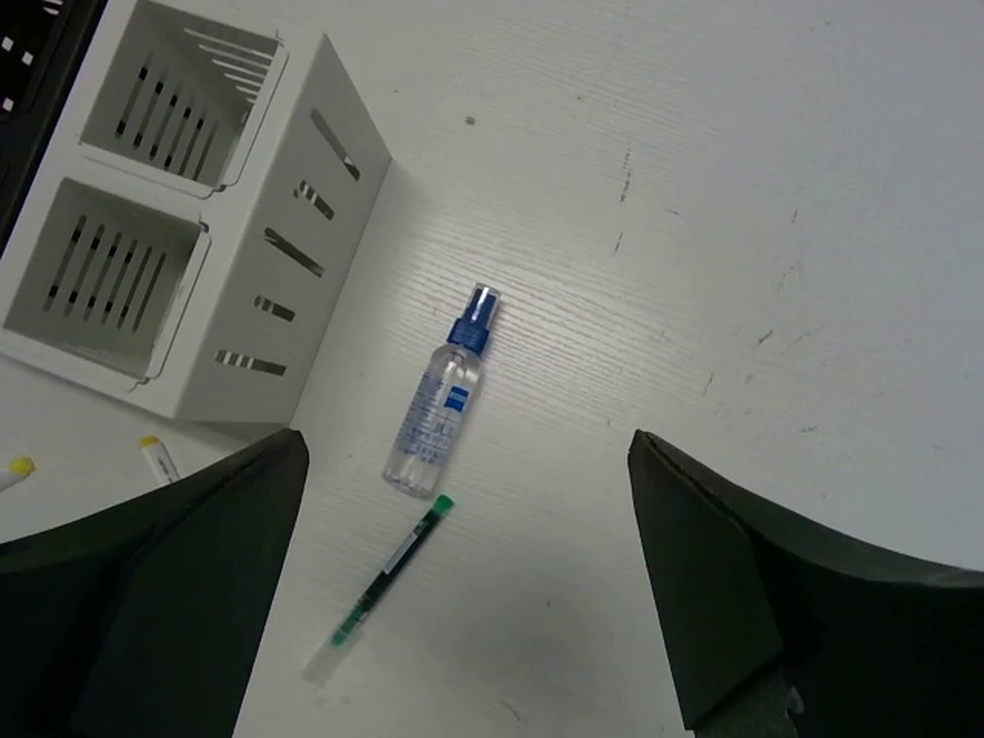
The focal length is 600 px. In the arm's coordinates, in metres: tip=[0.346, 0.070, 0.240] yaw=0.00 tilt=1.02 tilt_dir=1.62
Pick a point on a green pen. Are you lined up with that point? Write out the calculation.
Green pen: pixel (346, 634)
Where the gripper would land if lowered vertically: (514, 451)
Offset right in the image ~ -0.103 m
Offset up in the image ~ -0.112 m
Image right, in the arm's axes = (cos(yaw), sin(yaw)) = (cos(0.00), sin(0.00)) = (1.000, 0.000)
Image up, in the arm's axes = (-sin(yaw), cos(yaw)) = (0.000, 1.000)
Move = offset right * image right + offset up * image up = -0.103 * (1.000, 0.000) + (-0.112) * (0.000, 1.000) = (-0.103, -0.112) m
Goal = tip + move = (0.346, 0.070) + (-0.103, -0.112) = (0.243, -0.042) m
Length of the move = sqrt((-0.103)**2 + (-0.112)**2) = 0.152 m
Lined up (within 0.02 m)? 0.152 >= 0.02, so no
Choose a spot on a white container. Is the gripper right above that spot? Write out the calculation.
White container: pixel (108, 300)
Where the gripper would land if lowered vertically: (514, 451)
Offset right in the image ~ -0.217 m
Offset up in the image ~ 0.079 m
Image right, in the arm's axes = (cos(yaw), sin(yaw)) = (cos(0.00), sin(0.00)) = (1.000, 0.000)
Image up, in the arm's axes = (-sin(yaw), cos(yaw)) = (0.000, 1.000)
Move = offset right * image right + offset up * image up = -0.217 * (1.000, 0.000) + 0.079 * (0.000, 1.000) = (-0.217, 0.079) m
Goal = tip + move = (0.346, 0.070) + (-0.217, 0.079) = (0.129, 0.149) m
Length of the move = sqrt((-0.217)**2 + 0.079**2) = 0.231 m
Lined up (within 0.02 m)? 0.231 >= 0.02, so no
